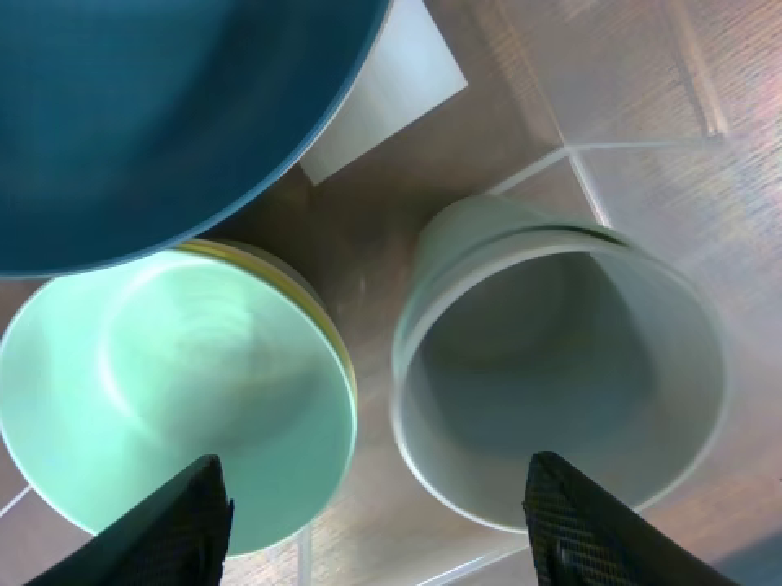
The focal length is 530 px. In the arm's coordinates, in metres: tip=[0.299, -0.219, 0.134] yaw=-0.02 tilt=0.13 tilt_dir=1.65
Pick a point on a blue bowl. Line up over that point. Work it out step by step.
Blue bowl: at (82, 124)
Spot straight below the gripper: (385, 266)
Offset right in the image ~ -0.101 m
Offset up in the image ~ 0.060 m
Image right, in the arm's axes = (cos(yaw), sin(yaw)) = (cos(-0.02), sin(-0.02)) = (1.000, -0.020)
Image up, in the arm's axes = (-sin(yaw), cos(yaw)) = (0.020, 1.000)
Move = offset right * image right + offset up * image up = -0.101 * (1.000, -0.020) + 0.060 * (0.020, 1.000) = (-0.100, 0.062) m
Target = tip + move = (0.299, -0.219) + (-0.100, 0.062) = (0.199, -0.157) m
Distance to move = sqrt((-0.100)**2 + 0.062**2) = 0.118 m
Lined up already (within 0.02 m)? 0.118 >= 0.02, so no
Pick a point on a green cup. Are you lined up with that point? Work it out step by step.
Green cup: at (173, 363)
Spot straight below the gripper: (385, 266)
Offset right in the image ~ -0.087 m
Offset up in the image ~ -0.036 m
Image right, in the arm's axes = (cos(yaw), sin(yaw)) = (cos(-0.02), sin(-0.02)) = (1.000, -0.020)
Image up, in the arm's axes = (-sin(yaw), cos(yaw)) = (0.020, 1.000)
Move = offset right * image right + offset up * image up = -0.087 * (1.000, -0.020) + (-0.036) * (0.020, 1.000) = (-0.088, -0.034) m
Target = tip + move = (0.299, -0.219) + (-0.088, -0.034) = (0.211, -0.253) m
Distance to move = sqrt((-0.088)**2 + (-0.034)**2) = 0.094 m
Lined up (within 0.02 m)? 0.094 >= 0.02, so no
